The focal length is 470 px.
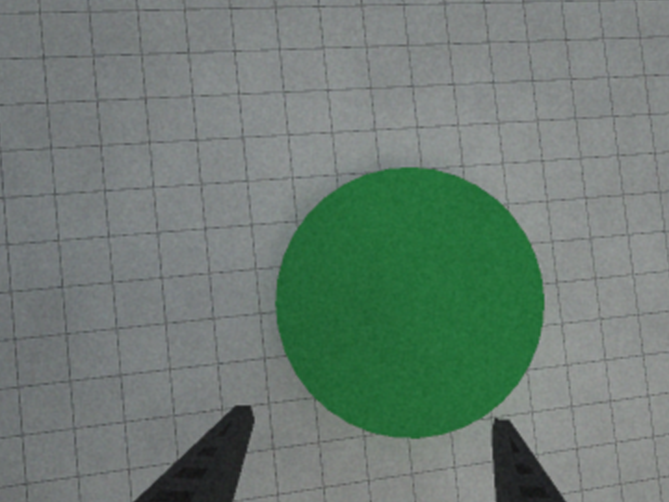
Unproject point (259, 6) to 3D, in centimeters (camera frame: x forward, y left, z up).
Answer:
(19.5, 2.5, 9.0)

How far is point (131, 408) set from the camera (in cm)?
17.5

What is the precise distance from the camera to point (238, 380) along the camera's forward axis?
0.572ft

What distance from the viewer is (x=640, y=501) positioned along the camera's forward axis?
0.525ft

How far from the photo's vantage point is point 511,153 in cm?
18.3

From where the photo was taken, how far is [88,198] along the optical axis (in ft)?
0.612

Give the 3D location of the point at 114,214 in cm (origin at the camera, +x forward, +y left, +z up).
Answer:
(18.5, 7.5, 1.1)

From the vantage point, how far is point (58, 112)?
0.191 metres

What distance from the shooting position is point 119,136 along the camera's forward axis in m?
0.189

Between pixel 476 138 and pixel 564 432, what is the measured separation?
0.395ft

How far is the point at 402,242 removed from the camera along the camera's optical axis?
17.5cm
